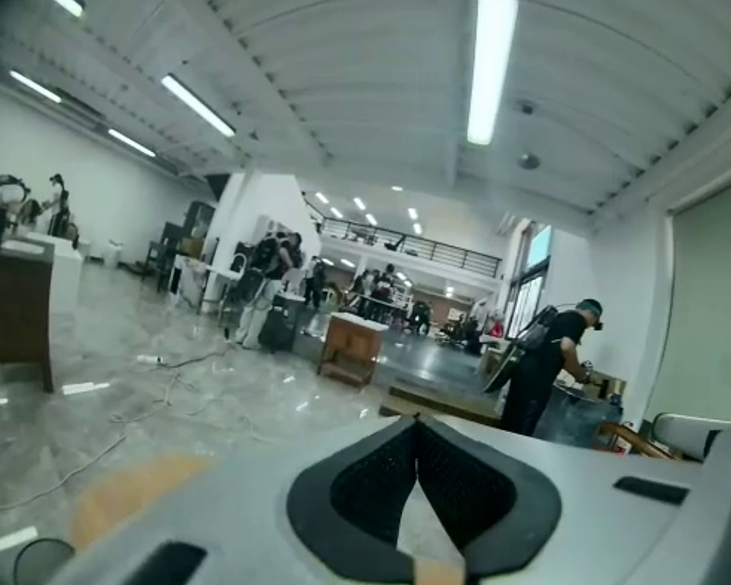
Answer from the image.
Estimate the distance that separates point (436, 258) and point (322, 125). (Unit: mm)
3751 mm.
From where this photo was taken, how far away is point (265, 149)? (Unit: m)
3.328 m.
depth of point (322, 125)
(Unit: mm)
2417 mm.
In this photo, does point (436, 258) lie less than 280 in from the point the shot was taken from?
Yes.
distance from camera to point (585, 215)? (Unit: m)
1.857 m.
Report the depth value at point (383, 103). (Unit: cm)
180.3 cm.
